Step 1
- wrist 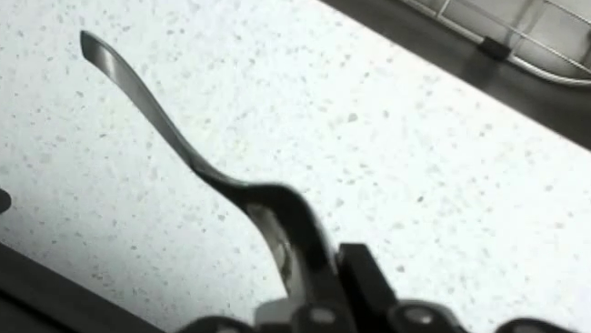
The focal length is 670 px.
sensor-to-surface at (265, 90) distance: 31.9 centimetres
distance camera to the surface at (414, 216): 32.3 centimetres
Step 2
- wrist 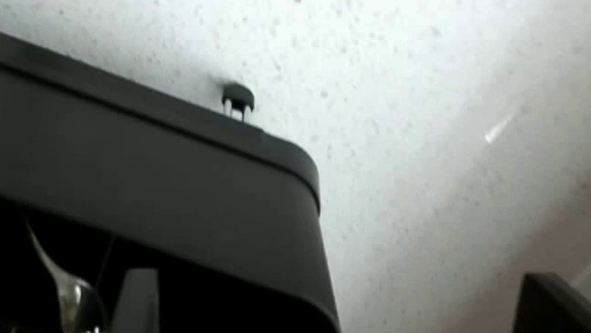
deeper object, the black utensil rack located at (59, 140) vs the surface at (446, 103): The surface at (446, 103)
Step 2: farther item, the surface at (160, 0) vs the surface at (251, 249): The surface at (160, 0)
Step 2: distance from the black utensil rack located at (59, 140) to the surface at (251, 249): 9.1 centimetres
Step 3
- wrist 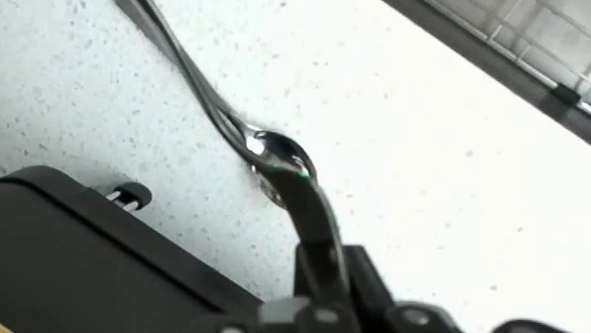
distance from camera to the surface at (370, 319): 13.8 centimetres
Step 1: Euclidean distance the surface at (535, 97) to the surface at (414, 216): 23.2 centimetres
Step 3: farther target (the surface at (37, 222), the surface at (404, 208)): The surface at (404, 208)
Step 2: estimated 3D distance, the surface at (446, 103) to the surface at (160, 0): 18.4 centimetres
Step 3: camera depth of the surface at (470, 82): 36.5 centimetres
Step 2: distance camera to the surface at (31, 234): 26.7 centimetres
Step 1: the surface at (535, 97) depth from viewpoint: 51.1 centimetres
